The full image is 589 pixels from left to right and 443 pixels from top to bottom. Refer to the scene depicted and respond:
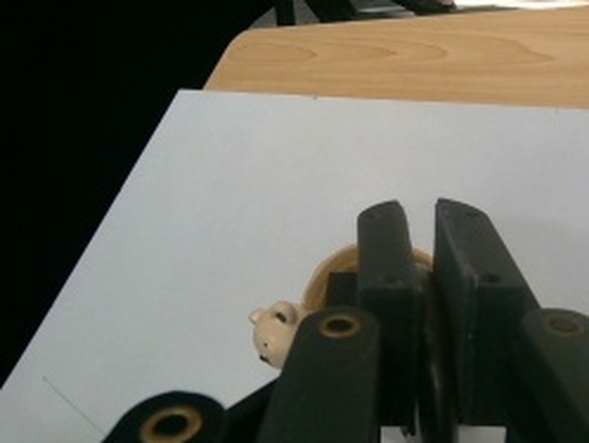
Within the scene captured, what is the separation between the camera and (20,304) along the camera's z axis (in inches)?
44.48

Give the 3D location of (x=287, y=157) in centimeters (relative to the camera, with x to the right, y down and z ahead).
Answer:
(-0.4, -5.1, 41.5)

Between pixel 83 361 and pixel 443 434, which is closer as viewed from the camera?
pixel 443 434

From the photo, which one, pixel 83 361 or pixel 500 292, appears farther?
pixel 83 361

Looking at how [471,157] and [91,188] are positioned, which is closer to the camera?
[471,157]

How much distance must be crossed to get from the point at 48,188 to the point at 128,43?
0.351m

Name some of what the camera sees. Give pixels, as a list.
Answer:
- cup (334, 264)

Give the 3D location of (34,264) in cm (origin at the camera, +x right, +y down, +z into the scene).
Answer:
(-52.2, 8.7, 113.3)

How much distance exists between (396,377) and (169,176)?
0.448 m

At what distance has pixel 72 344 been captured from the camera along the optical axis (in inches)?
18.55

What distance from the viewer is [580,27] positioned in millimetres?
324

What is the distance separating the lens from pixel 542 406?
0.196 feet

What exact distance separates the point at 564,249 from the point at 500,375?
0.203 m

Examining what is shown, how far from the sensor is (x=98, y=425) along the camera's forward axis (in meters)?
0.406

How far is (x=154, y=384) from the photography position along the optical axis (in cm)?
38.8

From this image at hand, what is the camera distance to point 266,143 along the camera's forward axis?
43.8 cm

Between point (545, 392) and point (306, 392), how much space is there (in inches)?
1.16

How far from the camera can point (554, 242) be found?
0.828ft
